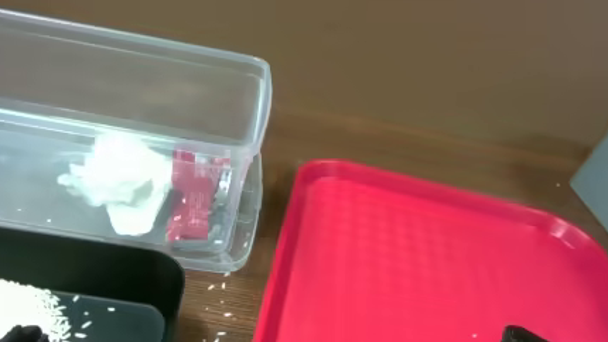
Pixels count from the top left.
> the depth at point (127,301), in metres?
0.288 metres
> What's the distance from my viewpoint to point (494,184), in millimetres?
547 millimetres
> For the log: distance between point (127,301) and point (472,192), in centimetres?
38.4 centimetres
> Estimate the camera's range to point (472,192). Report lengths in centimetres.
52.0 centimetres
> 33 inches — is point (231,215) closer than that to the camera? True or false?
true
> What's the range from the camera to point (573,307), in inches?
15.2 inches
